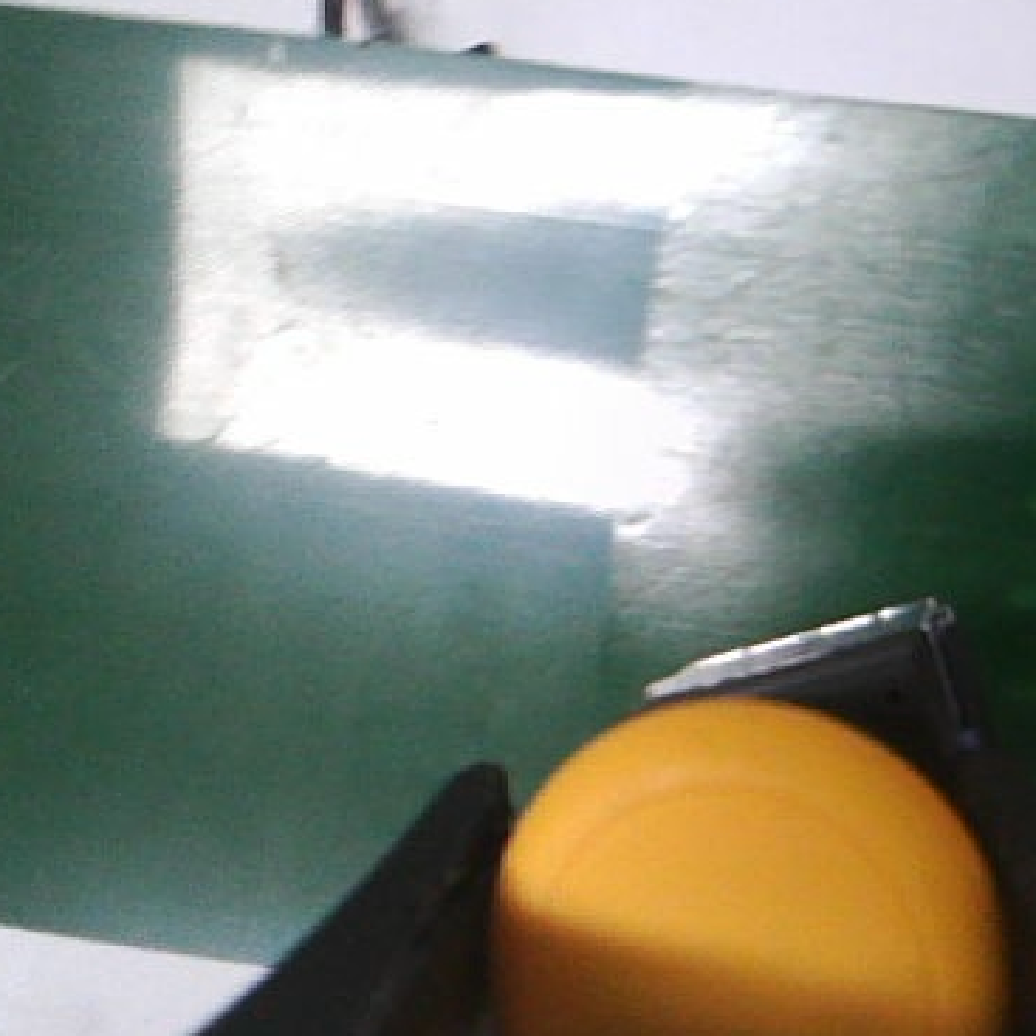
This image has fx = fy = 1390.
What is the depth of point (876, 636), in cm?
14.5
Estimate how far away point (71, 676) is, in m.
0.230
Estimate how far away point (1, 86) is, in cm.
23.0
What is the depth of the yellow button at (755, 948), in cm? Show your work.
Actual span: about 3.5 cm
Edges: (495, 948), (1006, 948)
Span in pixels = 1006 - 495 = 511 px
Depth = focal length * actual span / span in pixels = 1390 * 3.5 / 511 = 9.5 cm
